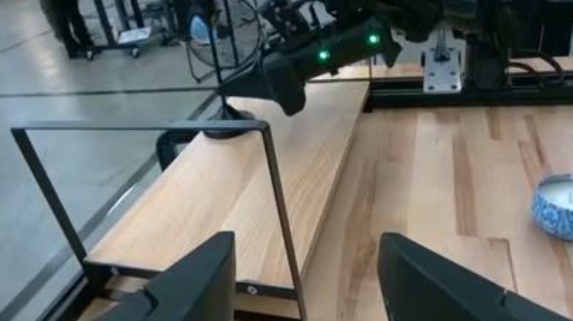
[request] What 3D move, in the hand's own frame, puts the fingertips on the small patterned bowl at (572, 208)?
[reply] Right: 0.249 m, down: 0.107 m, forward: 0.258 m
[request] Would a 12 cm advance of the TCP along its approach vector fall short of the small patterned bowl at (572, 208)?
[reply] Yes
